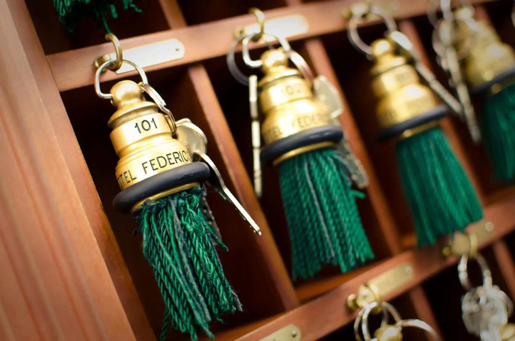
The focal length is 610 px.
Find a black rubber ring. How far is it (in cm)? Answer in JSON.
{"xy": [160, 184], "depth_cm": 29.3}
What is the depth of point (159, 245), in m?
0.299
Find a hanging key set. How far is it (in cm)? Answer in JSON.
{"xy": [303, 154], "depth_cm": 34.5}
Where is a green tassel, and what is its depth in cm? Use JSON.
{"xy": [321, 213], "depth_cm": 34.1}
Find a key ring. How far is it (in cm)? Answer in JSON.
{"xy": [106, 66], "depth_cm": 32.9}
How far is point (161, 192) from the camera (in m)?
0.297
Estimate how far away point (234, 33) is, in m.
0.369
